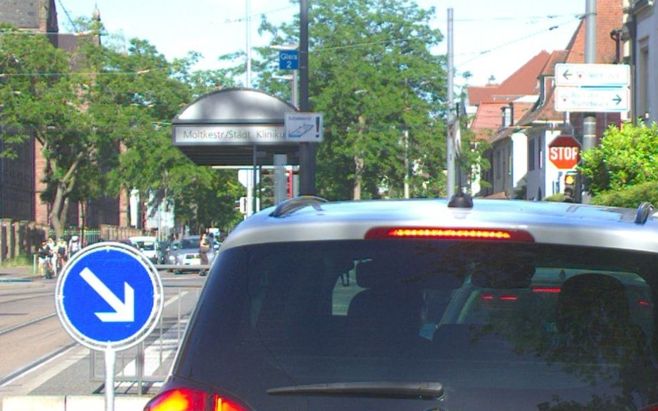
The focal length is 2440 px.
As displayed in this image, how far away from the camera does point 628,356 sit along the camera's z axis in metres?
6.19

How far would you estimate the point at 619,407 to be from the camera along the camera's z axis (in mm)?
6204

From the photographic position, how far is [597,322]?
6.39 meters

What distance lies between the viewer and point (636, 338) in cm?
625

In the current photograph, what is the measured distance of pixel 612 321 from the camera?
6.29 metres

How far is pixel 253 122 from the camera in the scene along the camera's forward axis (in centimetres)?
3154

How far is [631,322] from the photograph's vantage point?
6.32m

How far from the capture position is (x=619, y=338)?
625cm
